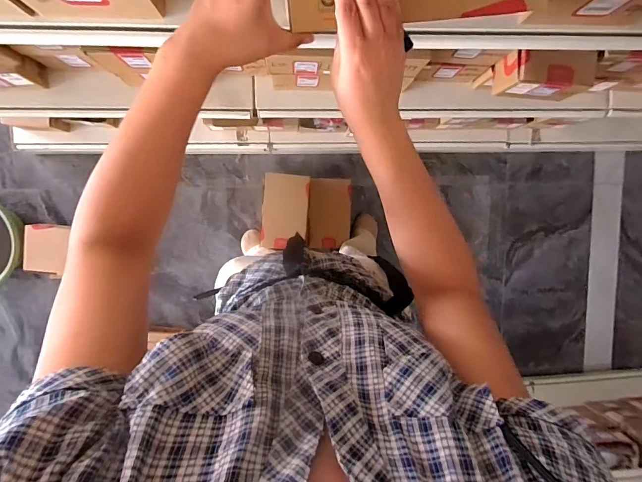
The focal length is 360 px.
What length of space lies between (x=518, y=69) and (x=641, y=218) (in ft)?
5.008

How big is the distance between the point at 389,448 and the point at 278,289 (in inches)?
9.36

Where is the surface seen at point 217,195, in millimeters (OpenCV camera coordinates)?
(-419, -185, 1471)

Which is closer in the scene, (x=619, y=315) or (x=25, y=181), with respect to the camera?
(x=25, y=181)

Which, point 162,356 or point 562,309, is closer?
point 162,356

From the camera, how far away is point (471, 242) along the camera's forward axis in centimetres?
165.8

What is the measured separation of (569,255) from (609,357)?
504 millimetres

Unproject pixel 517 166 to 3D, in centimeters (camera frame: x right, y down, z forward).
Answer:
(85.2, -32.3, 158.0)

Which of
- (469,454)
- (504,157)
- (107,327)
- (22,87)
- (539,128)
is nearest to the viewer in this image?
(469,454)

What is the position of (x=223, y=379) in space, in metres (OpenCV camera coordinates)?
(-0.068, 0.096, 0.253)

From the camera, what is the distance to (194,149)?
1350 millimetres

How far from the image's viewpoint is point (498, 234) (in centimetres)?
164.2

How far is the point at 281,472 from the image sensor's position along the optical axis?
7.98 inches

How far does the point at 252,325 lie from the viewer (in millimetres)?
293

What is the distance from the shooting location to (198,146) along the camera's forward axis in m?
1.349

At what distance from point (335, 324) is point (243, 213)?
1219mm

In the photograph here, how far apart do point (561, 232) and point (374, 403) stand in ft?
5.674

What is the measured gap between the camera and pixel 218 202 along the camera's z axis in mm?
1473

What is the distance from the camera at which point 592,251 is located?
1.645 m

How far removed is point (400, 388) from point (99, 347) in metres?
0.244

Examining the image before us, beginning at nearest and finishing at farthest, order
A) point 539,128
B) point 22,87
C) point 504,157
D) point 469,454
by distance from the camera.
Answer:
1. point 469,454
2. point 22,87
3. point 539,128
4. point 504,157

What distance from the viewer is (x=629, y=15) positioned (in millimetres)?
474

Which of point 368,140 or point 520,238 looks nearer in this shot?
point 368,140
